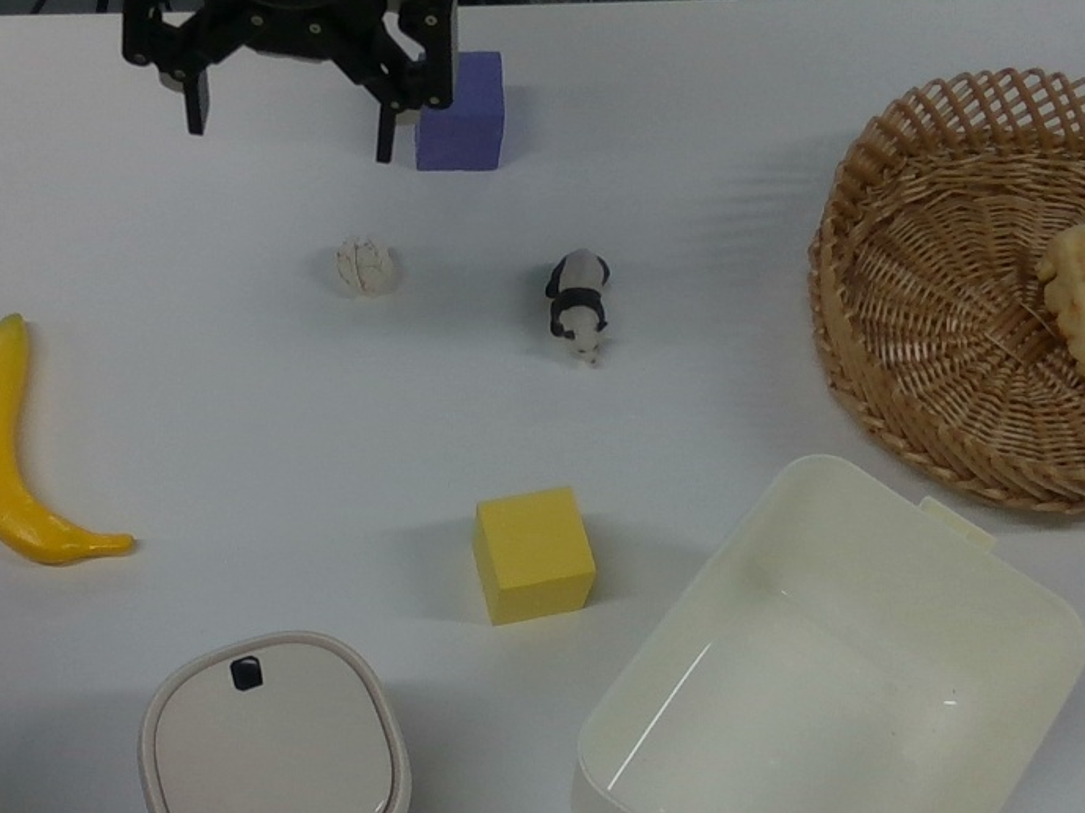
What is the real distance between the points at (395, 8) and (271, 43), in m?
0.059
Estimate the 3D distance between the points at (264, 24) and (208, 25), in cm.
4.0
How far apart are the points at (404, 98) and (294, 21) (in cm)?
6.3
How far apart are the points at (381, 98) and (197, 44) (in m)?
0.086
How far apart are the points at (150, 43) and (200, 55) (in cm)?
2.4
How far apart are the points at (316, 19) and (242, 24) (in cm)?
3.2
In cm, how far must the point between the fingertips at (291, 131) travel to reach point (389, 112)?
6.1
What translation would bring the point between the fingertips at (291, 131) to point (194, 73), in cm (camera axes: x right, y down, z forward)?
-4.1, -1.4, -4.5
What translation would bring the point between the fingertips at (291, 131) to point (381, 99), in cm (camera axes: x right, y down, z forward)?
4.5, -0.2, -4.6
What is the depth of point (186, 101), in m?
0.665
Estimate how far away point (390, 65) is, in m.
0.653
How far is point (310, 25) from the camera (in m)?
0.601
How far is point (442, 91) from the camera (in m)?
0.636
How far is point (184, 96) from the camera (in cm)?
66.9
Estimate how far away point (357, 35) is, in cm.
61.4
